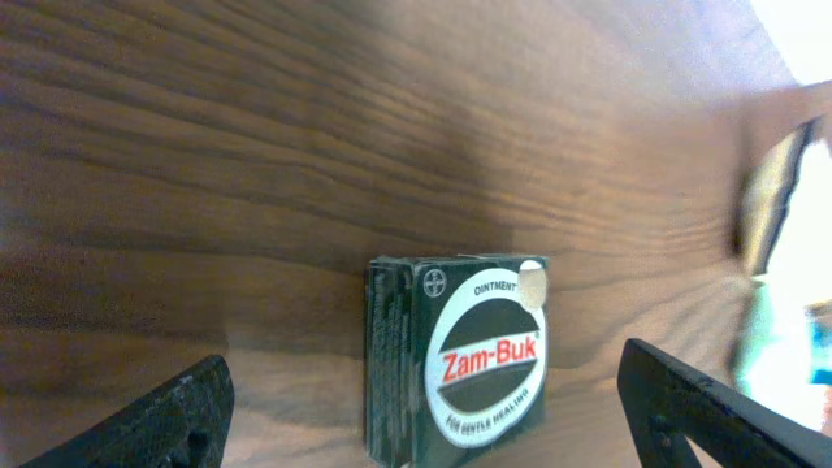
For the fingertips to be even with the round white logo seen at (460, 362), the arm must advance two centimetres.
In this image, the round white logo seen at (460, 362) sits on the gripper's right.
